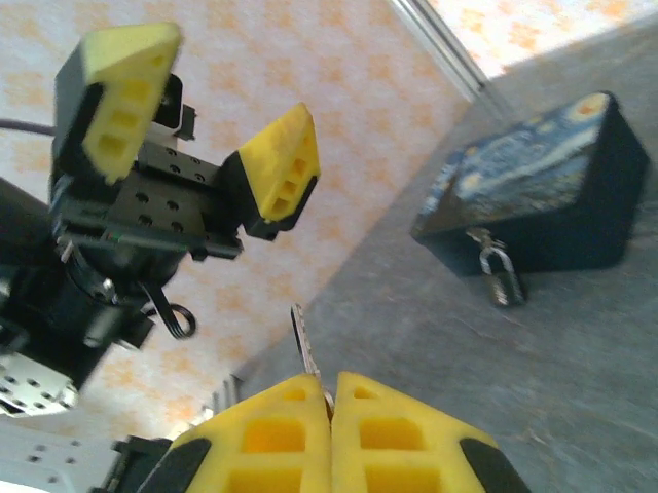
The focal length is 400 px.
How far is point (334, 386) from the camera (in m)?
0.08
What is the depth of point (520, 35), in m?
0.64
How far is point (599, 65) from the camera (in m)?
0.49
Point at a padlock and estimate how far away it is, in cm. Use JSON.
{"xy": [506, 290], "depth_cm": 34.1}
